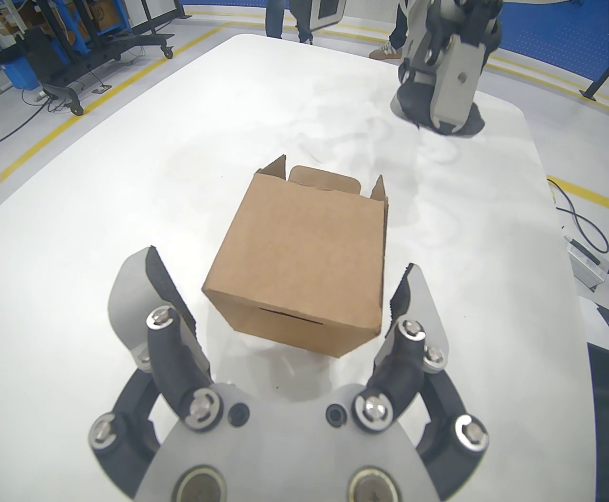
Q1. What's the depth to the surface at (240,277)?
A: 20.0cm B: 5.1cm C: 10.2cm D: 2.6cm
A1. C

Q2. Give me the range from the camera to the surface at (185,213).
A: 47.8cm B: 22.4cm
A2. B

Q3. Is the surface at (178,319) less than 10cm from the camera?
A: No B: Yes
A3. B

